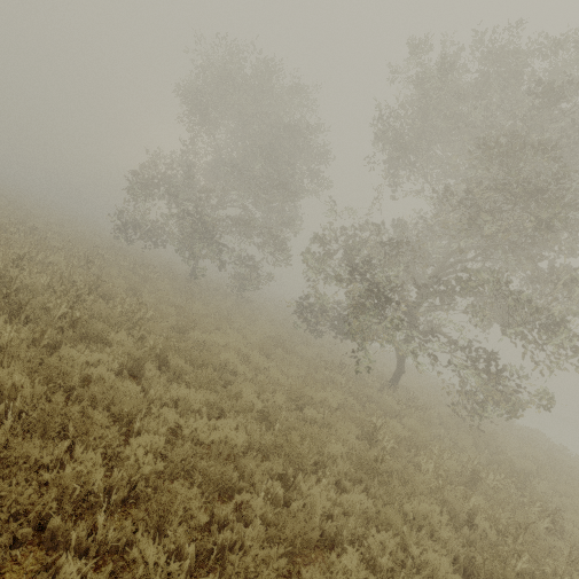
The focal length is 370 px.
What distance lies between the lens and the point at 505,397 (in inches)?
451

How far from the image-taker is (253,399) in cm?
703

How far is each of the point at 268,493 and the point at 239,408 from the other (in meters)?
1.94

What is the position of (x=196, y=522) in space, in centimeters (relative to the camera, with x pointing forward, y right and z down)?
(359, -93, 230)

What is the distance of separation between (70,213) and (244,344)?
32.1 m

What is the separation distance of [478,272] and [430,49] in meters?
8.89

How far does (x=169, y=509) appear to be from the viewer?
3.55 metres

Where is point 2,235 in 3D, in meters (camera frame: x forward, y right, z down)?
(10.97, -8.90, -1.67)

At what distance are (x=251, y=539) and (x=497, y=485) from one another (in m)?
7.12

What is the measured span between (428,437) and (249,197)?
637 inches

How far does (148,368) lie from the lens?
22.5ft

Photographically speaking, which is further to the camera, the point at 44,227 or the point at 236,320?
the point at 44,227

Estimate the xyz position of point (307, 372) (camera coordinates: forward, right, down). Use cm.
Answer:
(1287, 61, 288)

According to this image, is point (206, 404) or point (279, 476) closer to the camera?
point (279, 476)

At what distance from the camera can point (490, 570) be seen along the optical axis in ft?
16.4

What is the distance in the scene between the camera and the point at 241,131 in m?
23.3

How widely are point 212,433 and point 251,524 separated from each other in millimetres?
1197

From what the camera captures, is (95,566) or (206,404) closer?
(95,566)

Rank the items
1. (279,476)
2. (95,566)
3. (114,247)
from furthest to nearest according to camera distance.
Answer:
(114,247) → (279,476) → (95,566)

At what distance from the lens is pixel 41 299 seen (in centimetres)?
731

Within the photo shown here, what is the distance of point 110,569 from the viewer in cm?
289

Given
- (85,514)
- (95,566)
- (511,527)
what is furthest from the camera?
(511,527)

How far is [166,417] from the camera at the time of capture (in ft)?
17.7
